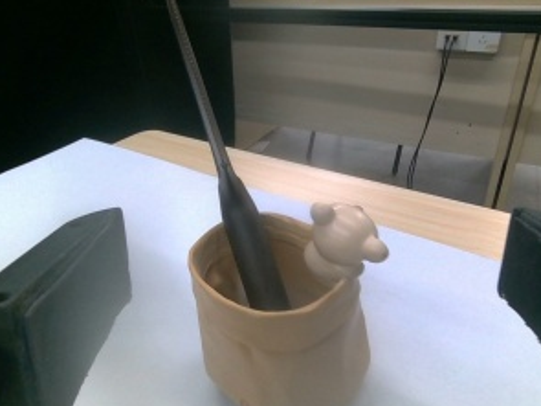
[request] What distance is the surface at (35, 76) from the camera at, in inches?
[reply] Roughly 47.1 in.
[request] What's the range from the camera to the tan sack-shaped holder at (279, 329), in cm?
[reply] I'd say 15.2 cm.
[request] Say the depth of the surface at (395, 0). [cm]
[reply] Close to 115.5 cm.
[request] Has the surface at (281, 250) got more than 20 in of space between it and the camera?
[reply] no
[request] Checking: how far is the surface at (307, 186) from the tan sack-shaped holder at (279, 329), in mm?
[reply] Around 281 mm, point to point.
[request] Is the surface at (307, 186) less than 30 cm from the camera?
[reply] no
